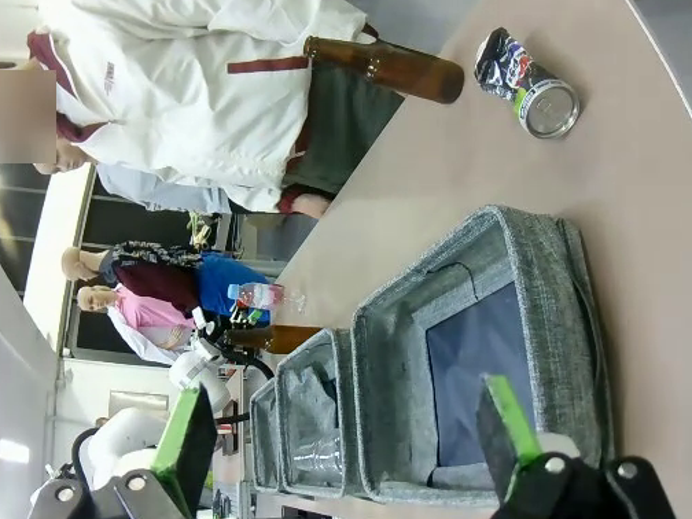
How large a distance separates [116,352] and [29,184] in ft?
7.90

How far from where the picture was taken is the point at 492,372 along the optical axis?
456 millimetres

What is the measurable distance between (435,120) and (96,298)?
2.84 meters

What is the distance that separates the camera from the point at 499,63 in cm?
43.6

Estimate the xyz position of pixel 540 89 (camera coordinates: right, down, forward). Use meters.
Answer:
(0.159, -0.138, 0.368)

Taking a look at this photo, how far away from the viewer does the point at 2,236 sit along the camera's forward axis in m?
4.83

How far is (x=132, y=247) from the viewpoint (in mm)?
2385

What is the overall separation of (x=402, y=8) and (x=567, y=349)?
2.63 m

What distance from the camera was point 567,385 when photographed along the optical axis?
301 mm

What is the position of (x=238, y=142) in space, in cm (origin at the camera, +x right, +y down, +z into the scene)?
(-19.5, -21.3, 87.1)

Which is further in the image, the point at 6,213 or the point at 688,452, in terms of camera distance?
the point at 6,213

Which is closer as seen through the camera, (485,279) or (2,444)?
(485,279)

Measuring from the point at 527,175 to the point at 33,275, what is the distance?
20.958 ft

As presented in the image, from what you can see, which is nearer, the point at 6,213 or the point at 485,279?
the point at 485,279

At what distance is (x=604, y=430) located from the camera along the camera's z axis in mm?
314

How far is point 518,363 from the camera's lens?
0.42 metres

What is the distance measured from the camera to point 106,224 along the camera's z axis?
5.67 metres

